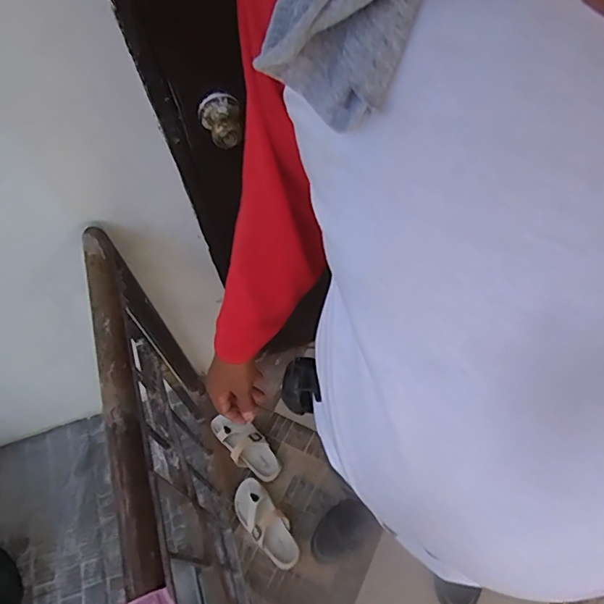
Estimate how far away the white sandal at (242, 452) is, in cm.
138.1
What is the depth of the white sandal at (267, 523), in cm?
127.9
